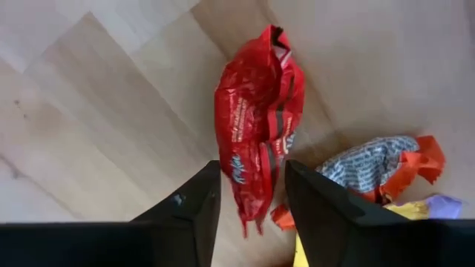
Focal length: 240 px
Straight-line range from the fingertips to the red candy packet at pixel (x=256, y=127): 0.03 m.
